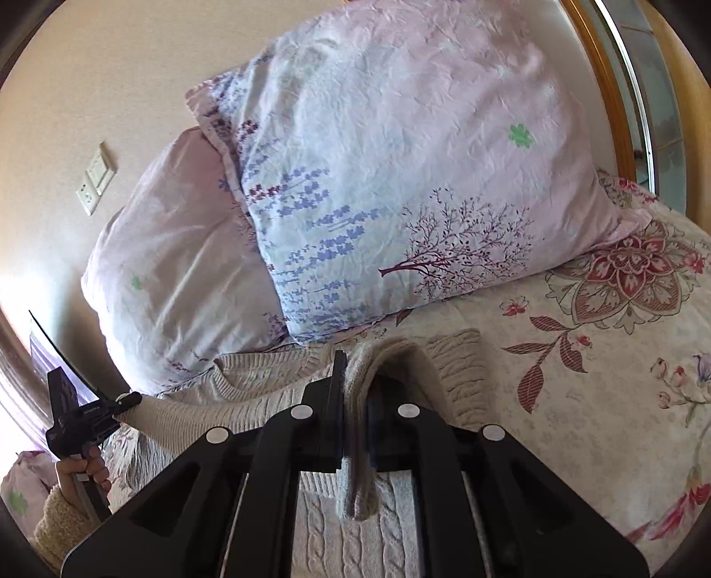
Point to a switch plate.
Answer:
[96, 178]

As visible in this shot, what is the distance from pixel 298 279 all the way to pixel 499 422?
228mm

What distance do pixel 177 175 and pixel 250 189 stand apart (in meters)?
0.114

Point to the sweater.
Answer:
(266, 399)

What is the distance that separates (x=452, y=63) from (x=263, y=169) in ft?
0.726

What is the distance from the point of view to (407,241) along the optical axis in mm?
226

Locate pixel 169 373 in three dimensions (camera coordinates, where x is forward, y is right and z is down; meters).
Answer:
(0.375, -0.318, 0.145)

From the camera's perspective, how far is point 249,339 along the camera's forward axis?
1.132 feet

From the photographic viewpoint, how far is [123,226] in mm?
288

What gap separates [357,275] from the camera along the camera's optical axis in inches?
9.98

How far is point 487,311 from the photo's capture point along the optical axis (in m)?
0.231

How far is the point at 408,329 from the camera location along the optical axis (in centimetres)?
26.7

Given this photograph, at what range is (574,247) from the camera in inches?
7.44

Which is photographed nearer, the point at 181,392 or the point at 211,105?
the point at 211,105

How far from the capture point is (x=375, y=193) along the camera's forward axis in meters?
0.224

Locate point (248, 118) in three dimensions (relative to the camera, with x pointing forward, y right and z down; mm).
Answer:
(261, -127, -201)

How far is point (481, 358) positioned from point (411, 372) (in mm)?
89

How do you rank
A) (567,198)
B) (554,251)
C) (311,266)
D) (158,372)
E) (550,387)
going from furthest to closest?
(158,372), (311,266), (554,251), (567,198), (550,387)

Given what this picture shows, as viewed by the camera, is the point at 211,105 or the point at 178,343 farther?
the point at 178,343
